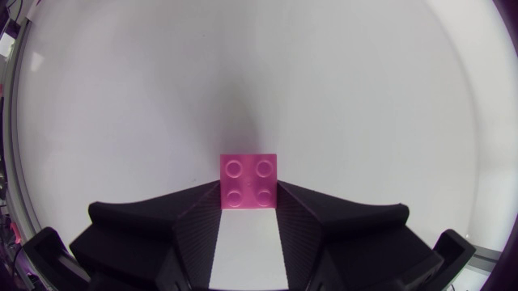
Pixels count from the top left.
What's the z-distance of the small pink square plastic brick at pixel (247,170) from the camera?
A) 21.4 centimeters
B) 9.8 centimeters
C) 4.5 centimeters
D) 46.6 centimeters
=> B) 9.8 centimeters
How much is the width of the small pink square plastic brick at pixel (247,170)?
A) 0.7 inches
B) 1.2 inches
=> B) 1.2 inches
